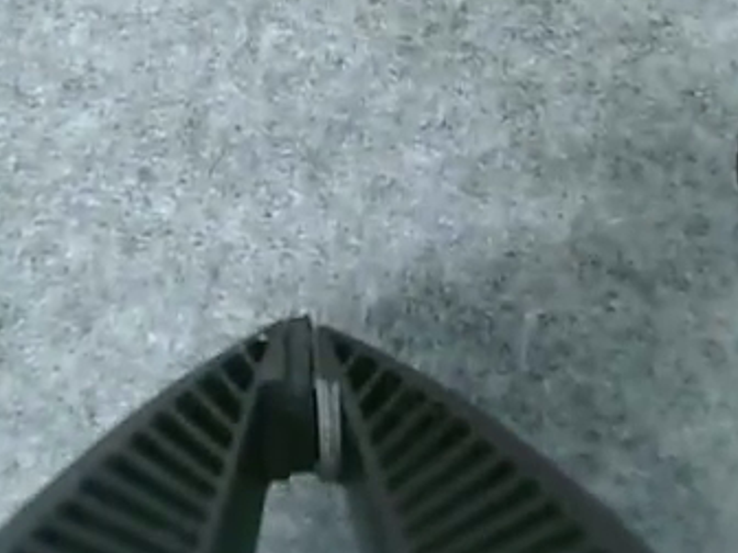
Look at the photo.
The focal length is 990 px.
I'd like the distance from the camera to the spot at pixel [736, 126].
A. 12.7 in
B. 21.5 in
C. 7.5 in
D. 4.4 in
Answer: C
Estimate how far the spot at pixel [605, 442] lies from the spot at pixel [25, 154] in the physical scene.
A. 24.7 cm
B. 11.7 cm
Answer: B
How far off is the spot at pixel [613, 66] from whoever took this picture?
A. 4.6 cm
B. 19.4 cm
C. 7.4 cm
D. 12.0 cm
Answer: B
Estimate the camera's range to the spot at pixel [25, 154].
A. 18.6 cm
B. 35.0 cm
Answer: A
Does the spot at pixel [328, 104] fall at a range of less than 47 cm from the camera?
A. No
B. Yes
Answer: B
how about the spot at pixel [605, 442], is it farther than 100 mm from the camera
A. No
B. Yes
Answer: B
